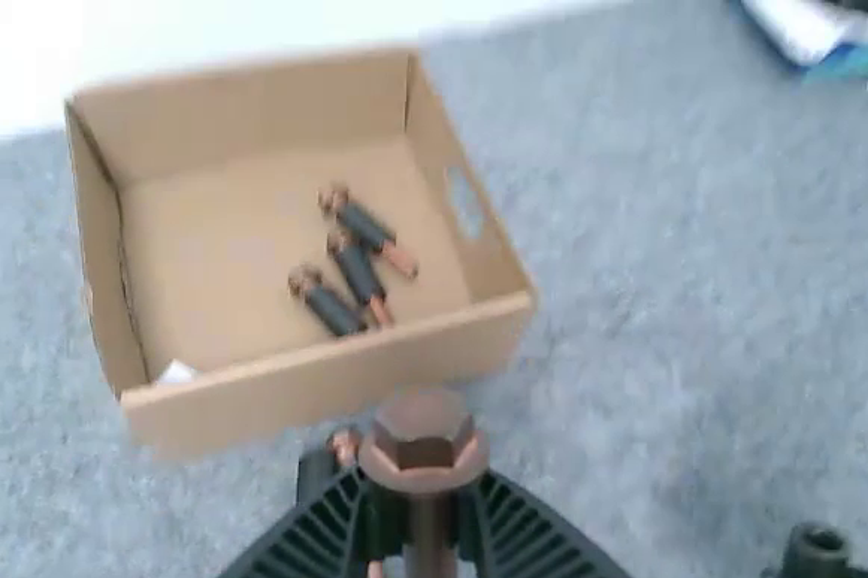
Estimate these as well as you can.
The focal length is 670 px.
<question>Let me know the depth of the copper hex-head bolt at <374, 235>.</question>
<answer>39.0 cm</answer>
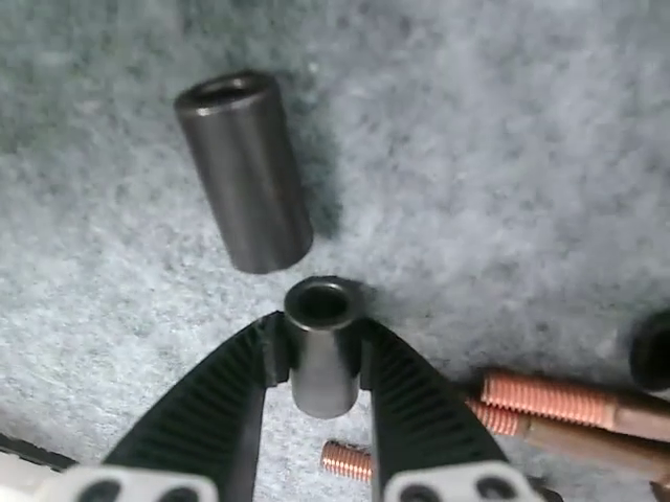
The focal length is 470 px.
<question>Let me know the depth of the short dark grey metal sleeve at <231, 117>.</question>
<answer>7.4 cm</answer>
